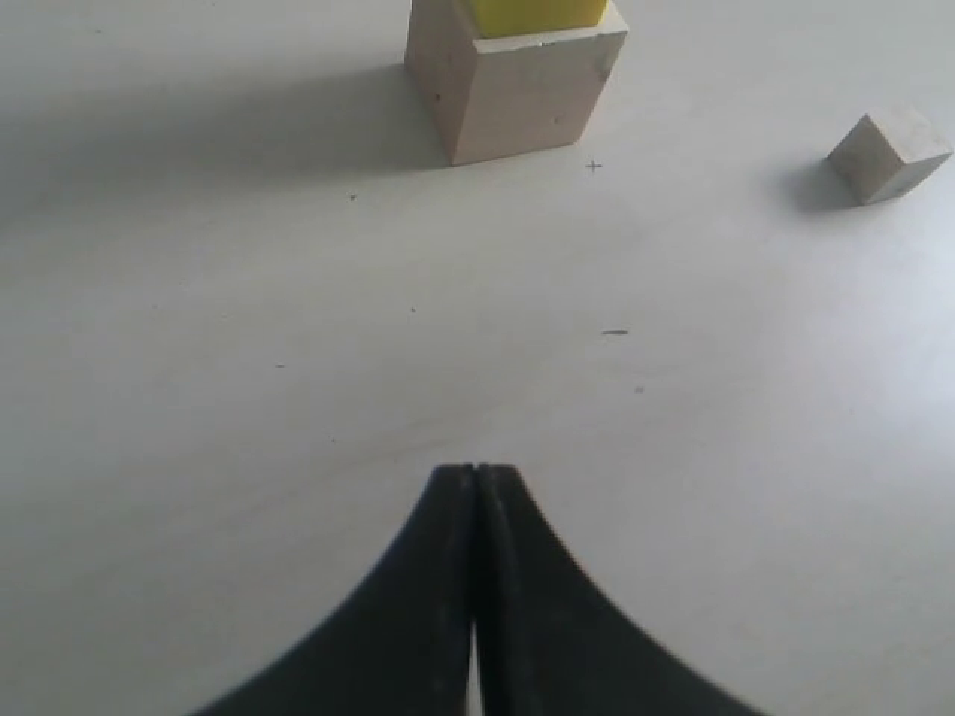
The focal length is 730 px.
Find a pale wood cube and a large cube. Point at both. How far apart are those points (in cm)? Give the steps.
Pale wood cube: pixel (893, 148), depth ≈ 40.7 cm
Large cube: pixel (505, 96), depth ≈ 36.1 cm
Difference across the image ≈ 21.5 cm
Depth difference = 40.7 - 36.1 = 4.6 cm
Total distance = sqrt(difference across the image^2 + depth difference^2) = sqrt(21.5^2 + 4.6^2) = 22.0 cm
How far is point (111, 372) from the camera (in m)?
0.315
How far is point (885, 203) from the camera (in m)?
0.438
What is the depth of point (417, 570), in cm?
8.4
